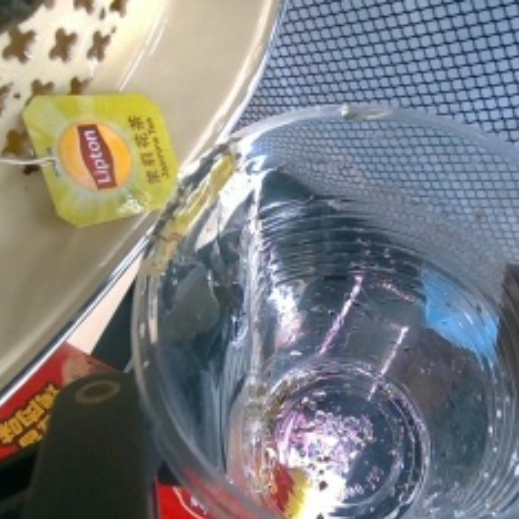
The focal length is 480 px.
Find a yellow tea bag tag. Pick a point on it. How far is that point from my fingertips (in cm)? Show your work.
Where the fingertips would meet: at (370, 293), depth ≈ 11.2 cm
Yellow tea bag tag: at (98, 131), depth ≈ 11.2 cm
Ahead = object depth - fingertip depth = 11.2 - 11.2 = 0.0 cm
Right of the fingertips ≈ -6.3 cm
Down from the fingertips ≈ -3.8 cm
Total distance = √(ahead² + right² + down²) = √(0.0² + (-6.3)² + (-3.8)²) = 7.4 cm
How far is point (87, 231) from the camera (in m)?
0.110
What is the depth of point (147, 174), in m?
0.116
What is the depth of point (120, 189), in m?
0.113
